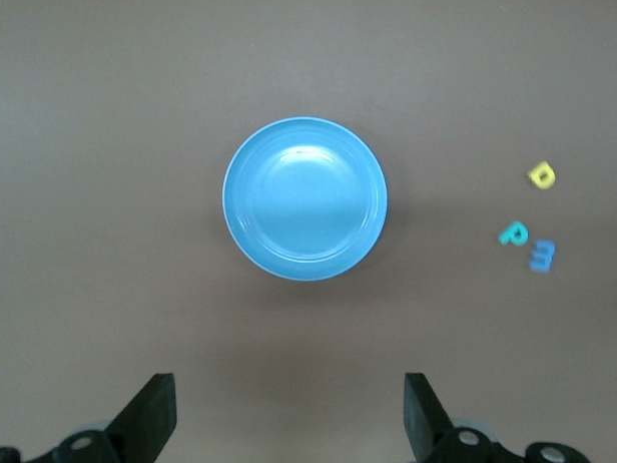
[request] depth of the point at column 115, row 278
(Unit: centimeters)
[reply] Measured from the camera, the point at column 115, row 278 is 52.6 centimeters away.
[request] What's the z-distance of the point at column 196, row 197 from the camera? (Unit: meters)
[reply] The point at column 196, row 197 is at a depth of 0.495 meters.
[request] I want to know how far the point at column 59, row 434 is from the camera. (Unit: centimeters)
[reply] The z-distance from the camera to the point at column 59, row 434 is 58.2 centimeters.
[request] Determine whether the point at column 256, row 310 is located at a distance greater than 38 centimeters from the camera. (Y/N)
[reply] Y.
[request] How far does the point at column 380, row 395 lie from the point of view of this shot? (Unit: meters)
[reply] The z-distance from the camera to the point at column 380, row 395 is 0.541 meters.
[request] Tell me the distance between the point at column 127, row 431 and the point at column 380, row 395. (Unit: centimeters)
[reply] In the real scene, the point at column 127, row 431 and the point at column 380, row 395 are separated by 48.6 centimeters, point to point.
